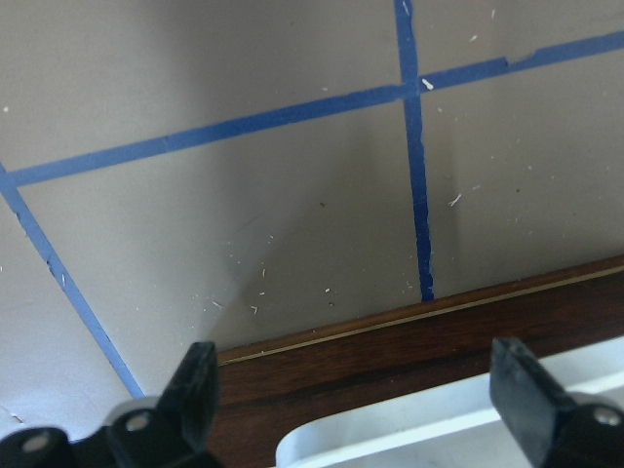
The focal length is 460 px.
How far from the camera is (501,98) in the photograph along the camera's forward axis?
0.856 ft

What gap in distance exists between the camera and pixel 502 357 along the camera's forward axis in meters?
0.133

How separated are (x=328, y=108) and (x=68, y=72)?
0.136m

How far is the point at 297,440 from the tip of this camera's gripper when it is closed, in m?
0.104

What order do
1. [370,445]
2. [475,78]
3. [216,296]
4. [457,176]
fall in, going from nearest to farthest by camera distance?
[370,445]
[475,78]
[457,176]
[216,296]

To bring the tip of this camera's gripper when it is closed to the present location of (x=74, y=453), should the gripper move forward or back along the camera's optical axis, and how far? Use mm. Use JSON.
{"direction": "back", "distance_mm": 63}

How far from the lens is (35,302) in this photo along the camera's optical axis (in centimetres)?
30.7

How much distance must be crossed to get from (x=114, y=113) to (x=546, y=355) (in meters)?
0.287

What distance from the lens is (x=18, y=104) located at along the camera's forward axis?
0.239m

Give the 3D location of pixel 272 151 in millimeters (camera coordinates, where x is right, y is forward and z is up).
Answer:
(-27, 266, 47)

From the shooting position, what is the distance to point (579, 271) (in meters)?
0.326

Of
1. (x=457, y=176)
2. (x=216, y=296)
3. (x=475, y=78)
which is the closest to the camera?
(x=475, y=78)

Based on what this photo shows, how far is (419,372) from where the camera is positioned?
0.285 m

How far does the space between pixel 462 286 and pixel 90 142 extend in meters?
0.261

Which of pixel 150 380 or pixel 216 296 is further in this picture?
pixel 150 380

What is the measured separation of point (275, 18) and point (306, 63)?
0.027 m

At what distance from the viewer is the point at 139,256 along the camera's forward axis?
0.295 metres

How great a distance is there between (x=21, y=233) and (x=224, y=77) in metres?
0.161

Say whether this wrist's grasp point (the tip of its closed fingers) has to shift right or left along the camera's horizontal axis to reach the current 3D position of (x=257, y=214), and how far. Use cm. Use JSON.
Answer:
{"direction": "left", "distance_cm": 5.0}

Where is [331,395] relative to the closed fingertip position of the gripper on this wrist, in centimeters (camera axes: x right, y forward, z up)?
(-0.4, 12.6, -6.3)

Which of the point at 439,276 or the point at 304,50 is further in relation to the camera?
the point at 439,276

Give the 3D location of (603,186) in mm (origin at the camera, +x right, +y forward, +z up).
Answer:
(186, 298, 30)

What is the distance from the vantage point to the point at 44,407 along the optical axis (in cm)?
36.1

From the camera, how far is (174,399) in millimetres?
110

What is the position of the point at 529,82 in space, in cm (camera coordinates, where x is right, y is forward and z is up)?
(11.9, 25.8, 8.5)

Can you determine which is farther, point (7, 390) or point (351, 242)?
point (7, 390)

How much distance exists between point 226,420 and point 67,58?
0.741 ft
